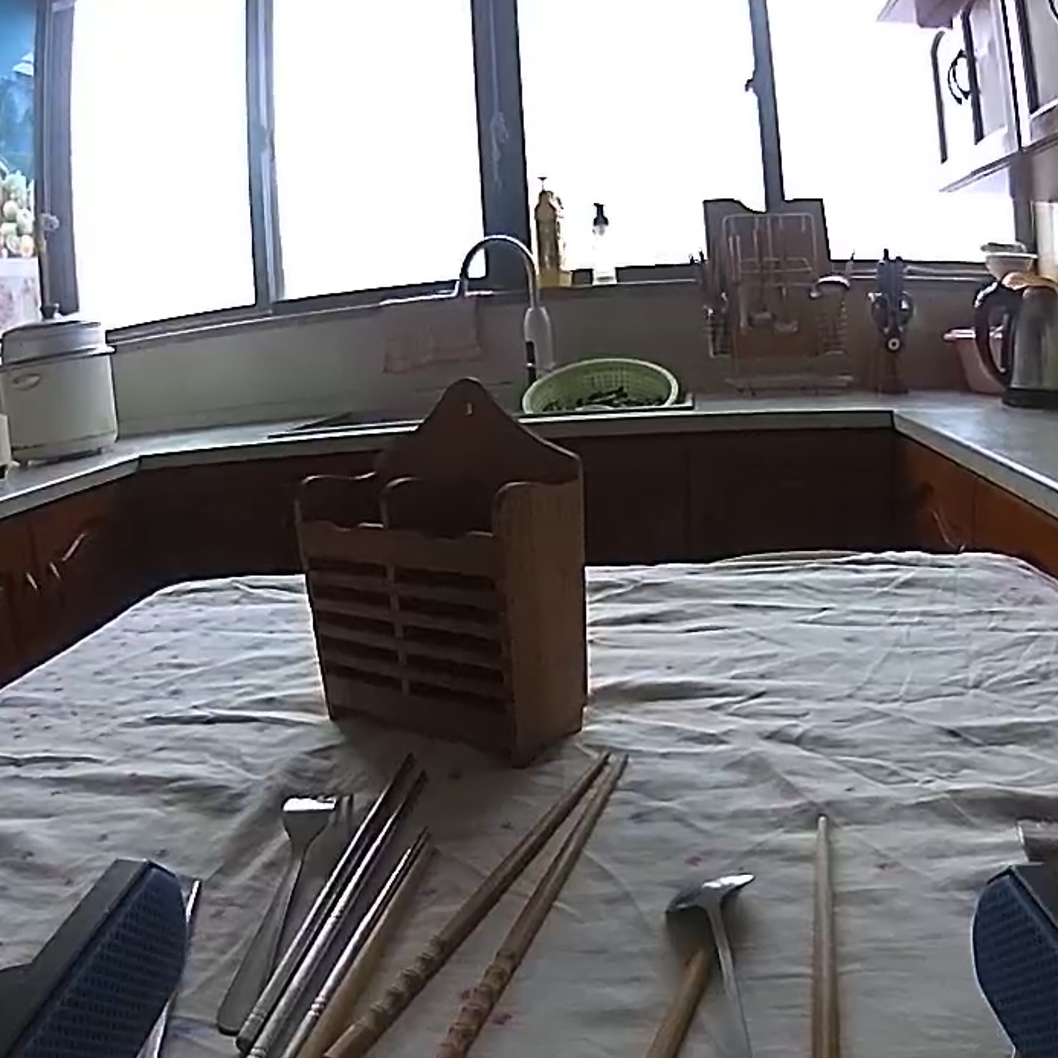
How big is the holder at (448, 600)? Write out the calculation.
Real span ≈ 18.7 cm
Edges: (438, 401), (445, 740)
Apparent span = √((445 − 438)² + (740 − 401)²) = 339 px
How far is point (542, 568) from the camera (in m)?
0.456
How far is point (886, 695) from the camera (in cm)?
50.3
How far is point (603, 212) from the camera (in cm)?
204.0
